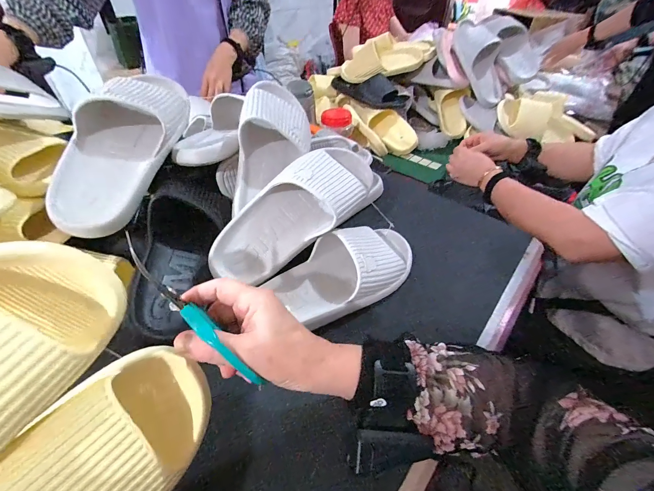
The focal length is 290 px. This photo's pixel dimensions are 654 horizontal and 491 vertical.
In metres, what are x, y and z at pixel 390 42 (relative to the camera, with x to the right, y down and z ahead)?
(0.236, -0.754, 1.092)

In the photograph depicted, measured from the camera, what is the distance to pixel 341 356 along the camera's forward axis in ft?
0.79

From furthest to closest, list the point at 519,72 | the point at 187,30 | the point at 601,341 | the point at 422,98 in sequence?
the point at 422,98
the point at 519,72
the point at 187,30
the point at 601,341

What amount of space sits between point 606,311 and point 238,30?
1141 millimetres

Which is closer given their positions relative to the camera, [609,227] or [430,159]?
[609,227]

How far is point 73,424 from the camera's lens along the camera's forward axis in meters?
0.19

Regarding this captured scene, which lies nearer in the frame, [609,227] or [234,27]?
[609,227]

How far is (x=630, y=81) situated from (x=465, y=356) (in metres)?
2.32

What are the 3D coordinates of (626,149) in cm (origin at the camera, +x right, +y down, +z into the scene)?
(70.7, -22.5, 69.1)

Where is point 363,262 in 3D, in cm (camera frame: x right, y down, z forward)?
(4.5, 2.1, 36.4)

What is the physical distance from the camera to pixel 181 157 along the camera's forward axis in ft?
1.40

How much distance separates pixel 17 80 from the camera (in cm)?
41.8

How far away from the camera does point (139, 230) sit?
36.6 cm

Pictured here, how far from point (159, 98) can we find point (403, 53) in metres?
0.93

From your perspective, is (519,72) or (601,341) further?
(519,72)

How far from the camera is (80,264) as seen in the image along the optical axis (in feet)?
0.68

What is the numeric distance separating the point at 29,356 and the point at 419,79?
4.140 ft

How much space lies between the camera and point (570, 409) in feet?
0.76

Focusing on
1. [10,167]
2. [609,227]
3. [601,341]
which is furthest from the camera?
[601,341]

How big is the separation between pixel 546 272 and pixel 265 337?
0.68 m

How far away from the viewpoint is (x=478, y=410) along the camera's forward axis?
241mm

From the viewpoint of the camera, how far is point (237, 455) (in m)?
0.27

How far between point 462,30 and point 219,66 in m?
0.75
